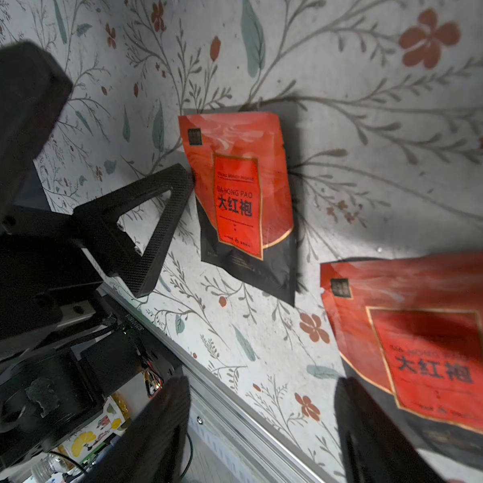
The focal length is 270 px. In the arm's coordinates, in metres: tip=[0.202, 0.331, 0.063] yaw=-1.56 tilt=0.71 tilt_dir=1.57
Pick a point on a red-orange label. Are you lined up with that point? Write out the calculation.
Red-orange label: pixel (237, 180)
Spot straight below the gripper: (333, 315)
Error right in the image ≈ -0.058 m
Error up in the image ≈ 0.051 m
Image right, in the arm's axes = (cos(yaw), sin(yaw)) = (cos(-1.56), sin(-1.56)) = (0.011, -1.000)
Image up, in the arm's axes = (-sin(yaw), cos(yaw)) = (1.000, 0.011)
Move = error right · image right + error up · image up = -0.058 · (0.011, -1.000) + 0.051 · (1.000, 0.011) = (0.050, 0.059) m
New position = tip + move = (0.202, 0.331) + (0.050, 0.059) = (0.252, 0.390) m
Distance to move = √(0.050² + 0.059²) = 0.077 m
Lined up (within 0.02 m)? 0.077 ≥ 0.02, so no
